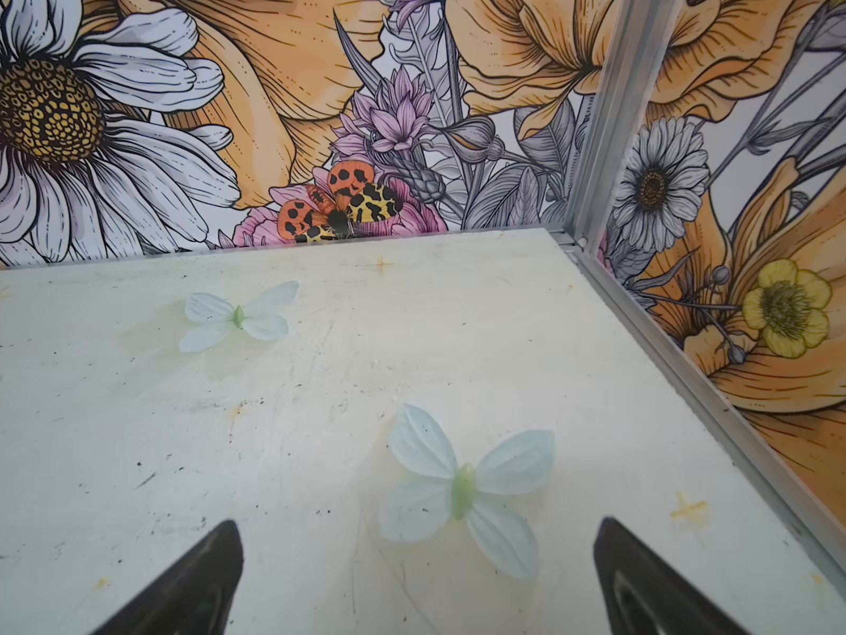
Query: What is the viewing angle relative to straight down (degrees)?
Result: 51 degrees
